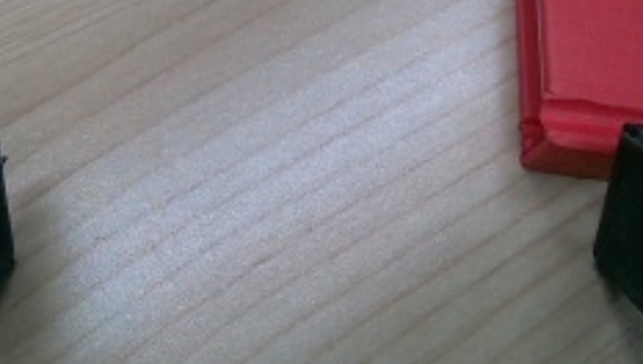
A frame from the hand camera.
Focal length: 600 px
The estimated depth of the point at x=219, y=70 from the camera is 105mm.
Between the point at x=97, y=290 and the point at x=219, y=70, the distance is 43mm.
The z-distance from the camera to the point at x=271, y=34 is 109mm.
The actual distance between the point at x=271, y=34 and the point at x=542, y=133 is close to 49mm.
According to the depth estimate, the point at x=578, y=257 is 101mm from the camera.
